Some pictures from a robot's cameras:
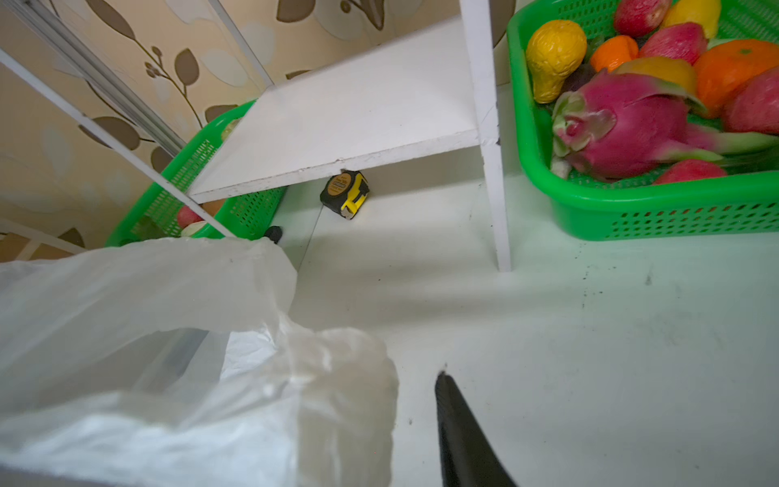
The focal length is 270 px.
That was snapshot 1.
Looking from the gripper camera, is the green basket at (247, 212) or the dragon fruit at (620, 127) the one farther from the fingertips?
The green basket.
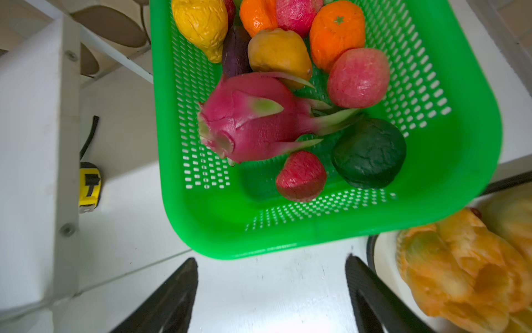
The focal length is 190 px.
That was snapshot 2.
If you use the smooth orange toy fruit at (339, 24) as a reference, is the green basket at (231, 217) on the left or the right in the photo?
Left.
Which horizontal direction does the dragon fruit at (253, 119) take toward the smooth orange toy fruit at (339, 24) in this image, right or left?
Right.
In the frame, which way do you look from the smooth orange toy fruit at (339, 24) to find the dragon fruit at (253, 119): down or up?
Down.
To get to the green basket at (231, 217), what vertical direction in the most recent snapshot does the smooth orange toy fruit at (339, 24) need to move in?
Down.
